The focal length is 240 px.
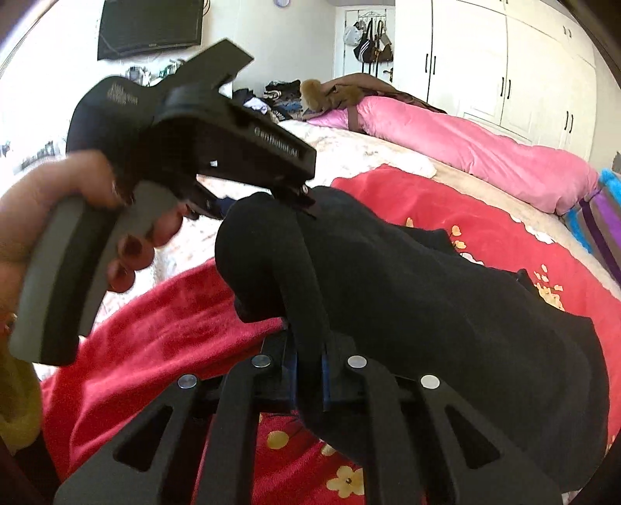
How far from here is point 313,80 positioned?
809 mm

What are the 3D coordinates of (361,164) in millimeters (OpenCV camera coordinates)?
(113, -196, 479)

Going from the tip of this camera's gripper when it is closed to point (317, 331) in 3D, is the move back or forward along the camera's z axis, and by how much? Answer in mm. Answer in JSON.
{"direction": "back", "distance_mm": 38}

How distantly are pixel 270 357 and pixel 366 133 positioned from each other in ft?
3.263

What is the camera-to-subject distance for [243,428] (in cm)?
4.7

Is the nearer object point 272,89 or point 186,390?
point 186,390

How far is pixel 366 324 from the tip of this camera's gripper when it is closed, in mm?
35

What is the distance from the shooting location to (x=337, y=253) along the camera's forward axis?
15.9cm

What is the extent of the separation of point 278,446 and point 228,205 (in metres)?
0.179

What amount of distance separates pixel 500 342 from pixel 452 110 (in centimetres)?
253.3

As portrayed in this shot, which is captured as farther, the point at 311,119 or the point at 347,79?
the point at 311,119

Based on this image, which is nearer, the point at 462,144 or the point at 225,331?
the point at 225,331

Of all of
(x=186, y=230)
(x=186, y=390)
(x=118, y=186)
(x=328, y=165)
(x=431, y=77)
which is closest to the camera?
(x=186, y=390)

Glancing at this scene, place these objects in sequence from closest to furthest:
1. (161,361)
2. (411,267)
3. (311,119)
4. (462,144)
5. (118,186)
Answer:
(118,186), (161,361), (411,267), (462,144), (311,119)

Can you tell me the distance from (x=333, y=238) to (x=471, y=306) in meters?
0.137

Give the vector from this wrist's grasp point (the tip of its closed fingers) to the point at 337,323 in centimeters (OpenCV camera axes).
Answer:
(1.6, 0.3, 0.7)

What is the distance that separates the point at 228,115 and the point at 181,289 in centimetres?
14.5

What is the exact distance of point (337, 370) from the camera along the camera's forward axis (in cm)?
7.5

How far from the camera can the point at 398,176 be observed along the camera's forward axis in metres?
0.386

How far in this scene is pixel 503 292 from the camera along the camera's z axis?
7.12 inches

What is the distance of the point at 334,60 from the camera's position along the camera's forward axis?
2450mm

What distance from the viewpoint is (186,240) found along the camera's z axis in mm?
264

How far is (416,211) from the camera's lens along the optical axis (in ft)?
0.975

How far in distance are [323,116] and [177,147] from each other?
1.004m

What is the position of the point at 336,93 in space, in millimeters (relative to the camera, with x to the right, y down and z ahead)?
(113, -660, 805)

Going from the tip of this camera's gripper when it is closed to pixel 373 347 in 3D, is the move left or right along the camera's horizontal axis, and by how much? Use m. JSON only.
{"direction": "right", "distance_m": 0.037}

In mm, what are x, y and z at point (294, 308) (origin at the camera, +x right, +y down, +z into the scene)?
(-6, 21, 94)
